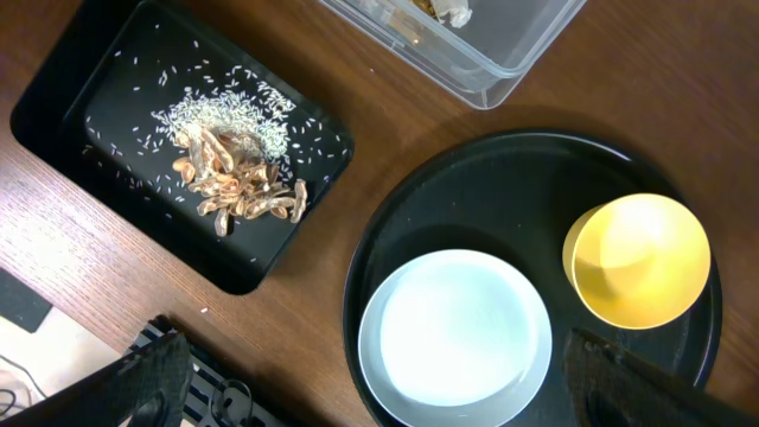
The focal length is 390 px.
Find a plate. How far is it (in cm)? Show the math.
Pixel: (457, 338)
Edges: (358, 338), (552, 338)
Span in the image = 552 - 358 = 194 px
True span ≈ 18.7 cm
Depth = focal length × true span / span in the image = 390 × 18.7 / 194 = 37.6 cm
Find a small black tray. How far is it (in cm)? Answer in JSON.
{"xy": [71, 119], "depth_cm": 38.0}
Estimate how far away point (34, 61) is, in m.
0.377
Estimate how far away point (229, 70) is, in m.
0.374
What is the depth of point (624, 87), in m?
0.375
